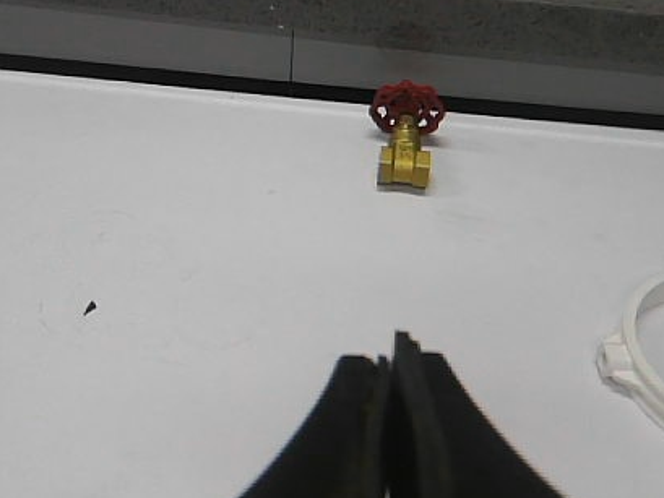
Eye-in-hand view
Which is nearer to the camera, would you say: the spot at pixel [539, 21] or the spot at pixel [322, 453]?
The spot at pixel [322, 453]

Does the gap between the lens and the spot at pixel [80, 114] exceed 40 cm? Reply YES or NO.
YES

How far is the spot at pixel [573, 34] from me, looking through this camera in cm?
54.6 cm

Please report the distance between the lens and the spot at pixel [150, 192]. [cm]
50.9 cm

Depth-wise, how much farther is the spot at pixel [489, 169] than the spot at pixel [168, 274] in cm?
9.2 cm

distance the spot at pixel [322, 453] and the spot at pixel [80, 114]
[cm]
52.2 cm

